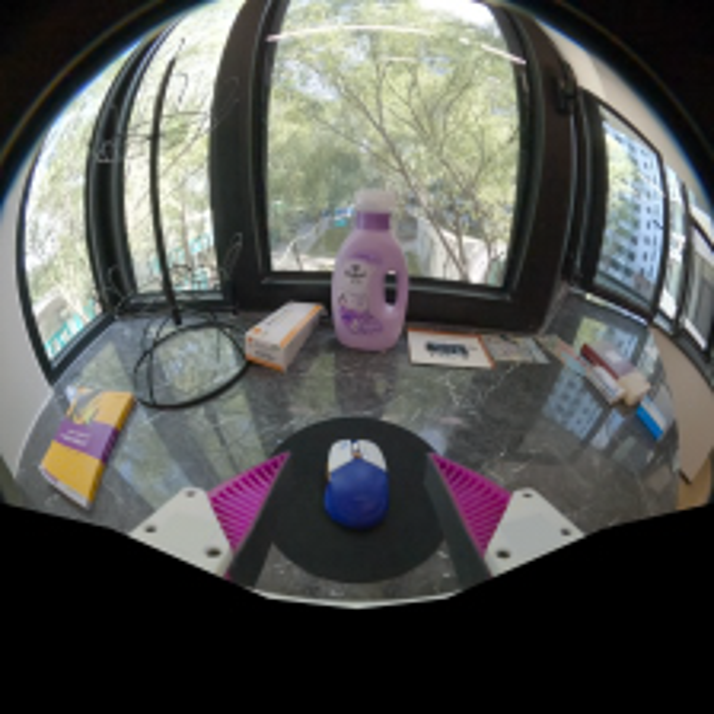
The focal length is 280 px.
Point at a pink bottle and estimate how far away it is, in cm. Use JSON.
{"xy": [361, 317], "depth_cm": 46.6}
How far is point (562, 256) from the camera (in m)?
0.47
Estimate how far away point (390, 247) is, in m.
0.41
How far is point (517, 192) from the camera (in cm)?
43.3
